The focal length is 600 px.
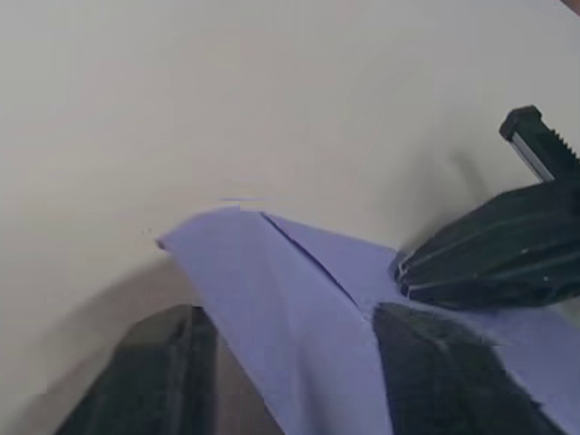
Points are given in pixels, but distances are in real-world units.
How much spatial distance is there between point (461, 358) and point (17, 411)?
68 mm

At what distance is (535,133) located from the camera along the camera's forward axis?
0.211 meters

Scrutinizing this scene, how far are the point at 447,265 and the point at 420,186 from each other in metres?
0.052

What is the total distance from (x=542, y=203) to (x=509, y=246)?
19mm

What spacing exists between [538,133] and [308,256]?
117 mm

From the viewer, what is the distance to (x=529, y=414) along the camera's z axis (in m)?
0.067

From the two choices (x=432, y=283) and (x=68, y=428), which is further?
(x=432, y=283)

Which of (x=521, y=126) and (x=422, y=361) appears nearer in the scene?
(x=422, y=361)

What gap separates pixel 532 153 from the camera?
8.22 inches

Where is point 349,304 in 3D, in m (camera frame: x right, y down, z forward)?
(0.013, 0.019, 0.130)

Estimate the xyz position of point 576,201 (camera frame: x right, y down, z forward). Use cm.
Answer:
(8.0, -0.4, 17.4)

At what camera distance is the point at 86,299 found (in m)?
0.107

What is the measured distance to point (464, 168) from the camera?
0.234 m

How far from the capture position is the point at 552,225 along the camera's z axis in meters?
0.169

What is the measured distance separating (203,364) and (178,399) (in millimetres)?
10

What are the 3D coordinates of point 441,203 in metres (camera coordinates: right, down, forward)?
(0.052, -0.005, 0.210)

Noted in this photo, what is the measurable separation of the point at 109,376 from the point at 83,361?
0.033 metres

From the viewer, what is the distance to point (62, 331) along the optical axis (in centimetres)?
10.1

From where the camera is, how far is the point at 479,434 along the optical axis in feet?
0.211

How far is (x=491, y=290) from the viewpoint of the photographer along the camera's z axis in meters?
0.162
